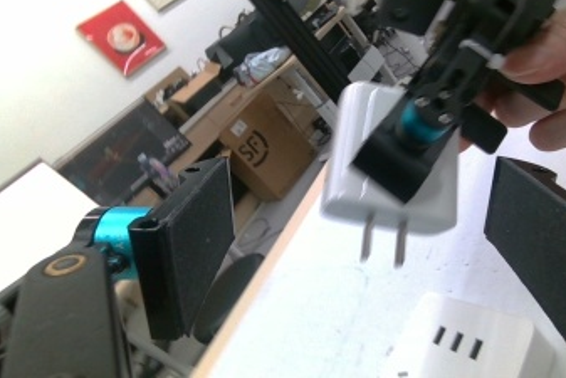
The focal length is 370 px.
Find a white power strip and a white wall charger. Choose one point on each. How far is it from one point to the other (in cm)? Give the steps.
White power strip: at (464, 340), depth: about 23.4 cm
White wall charger: at (358, 202), depth: about 12.5 cm
Offset in the image plane: about 12.4 cm
Depth offset = 23.4 - 12.5 = 10.9 cm
Distance = sqrt(offset in the image plane^2 + depth offset^2) = sqrt(12.4^2 + 10.9^2) = 16.5 cm
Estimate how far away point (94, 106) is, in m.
2.886
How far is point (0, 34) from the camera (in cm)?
261.8
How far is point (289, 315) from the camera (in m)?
0.430
